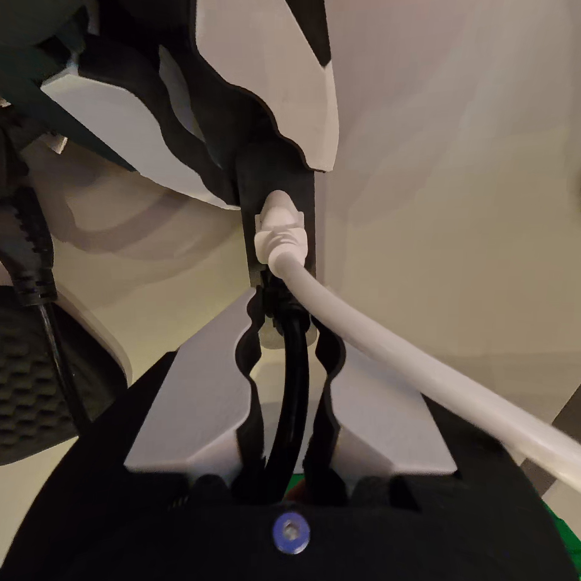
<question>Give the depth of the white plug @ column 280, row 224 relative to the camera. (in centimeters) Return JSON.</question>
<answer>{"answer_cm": 13.7}</answer>
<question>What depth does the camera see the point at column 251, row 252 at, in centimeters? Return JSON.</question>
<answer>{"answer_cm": 17.1}</answer>
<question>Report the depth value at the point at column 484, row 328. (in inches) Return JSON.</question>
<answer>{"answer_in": 8.8}</answer>
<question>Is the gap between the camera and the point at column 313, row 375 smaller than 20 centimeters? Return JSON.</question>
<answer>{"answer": false}</answer>
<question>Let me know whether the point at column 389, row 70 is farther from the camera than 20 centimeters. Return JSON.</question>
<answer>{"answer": false}</answer>
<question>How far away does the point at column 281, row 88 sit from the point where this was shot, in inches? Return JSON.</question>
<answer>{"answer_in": 4.3}</answer>
